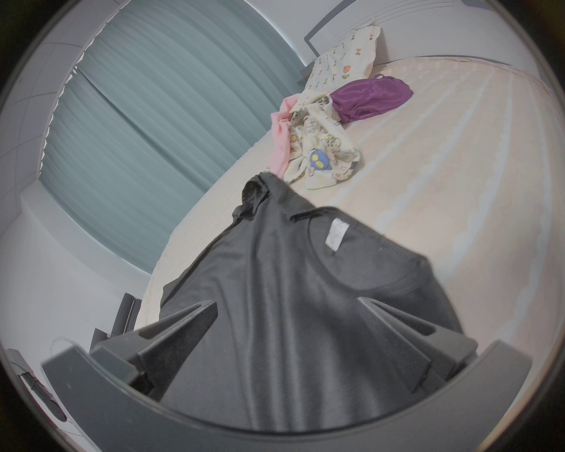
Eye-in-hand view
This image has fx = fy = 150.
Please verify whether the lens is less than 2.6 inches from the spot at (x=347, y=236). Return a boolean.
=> false
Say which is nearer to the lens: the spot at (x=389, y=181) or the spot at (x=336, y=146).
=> the spot at (x=389, y=181)
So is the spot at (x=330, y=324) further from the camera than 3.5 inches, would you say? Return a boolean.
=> true
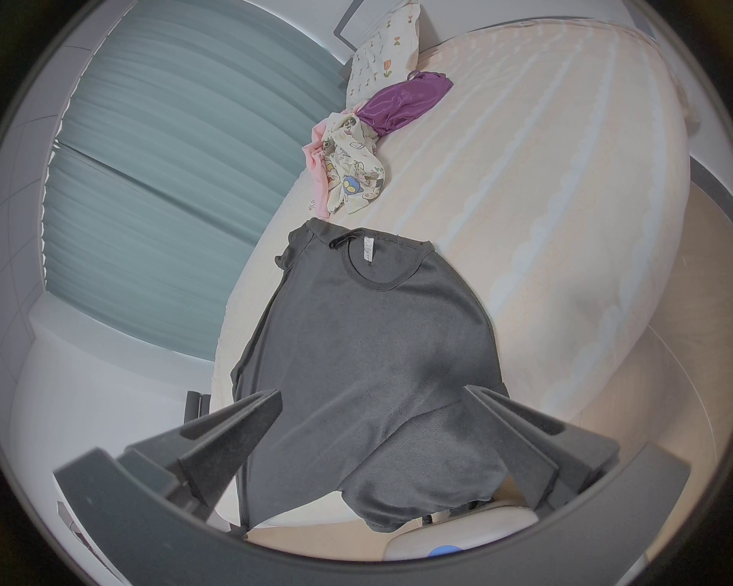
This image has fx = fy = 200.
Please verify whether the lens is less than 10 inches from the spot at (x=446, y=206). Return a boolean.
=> true
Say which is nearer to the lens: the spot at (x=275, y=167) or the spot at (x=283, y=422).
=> the spot at (x=283, y=422)
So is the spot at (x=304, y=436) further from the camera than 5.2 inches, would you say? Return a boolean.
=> true
